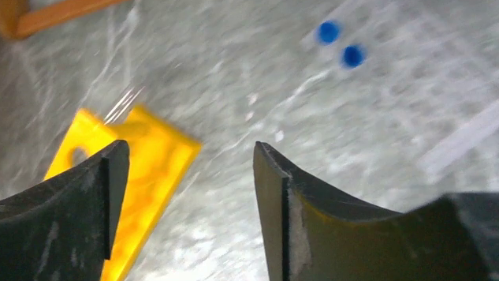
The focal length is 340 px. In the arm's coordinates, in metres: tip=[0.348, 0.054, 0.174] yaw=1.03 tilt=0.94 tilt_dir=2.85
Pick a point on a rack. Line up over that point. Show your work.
Rack: pixel (191, 156)
Going straight down, the gripper lands at: (256, 133)
Gap right in the picture ≈ -0.059 m
Gap up in the picture ≈ -0.022 m
Picture right, in the arm's axes = (cos(yaw), sin(yaw)) = (cos(1.03), sin(1.03)) = (0.515, 0.857)
Picture up, in the arm's axes = (-sin(yaw), cos(yaw)) = (-0.857, 0.515)
Move = gap right * picture right + gap up * picture up = -0.059 * (0.515, 0.857) + (-0.022) * (-0.857, 0.515) = (-0.012, -0.062) m
Target = tip + move = (0.348, 0.054) + (-0.012, -0.062) = (0.336, -0.008) m
Distance to move = sqrt((-0.012)^2 + (-0.062)^2) = 0.063 m
Lined up before moving (within 0.02 m)? 0.063 >= 0.02, so no
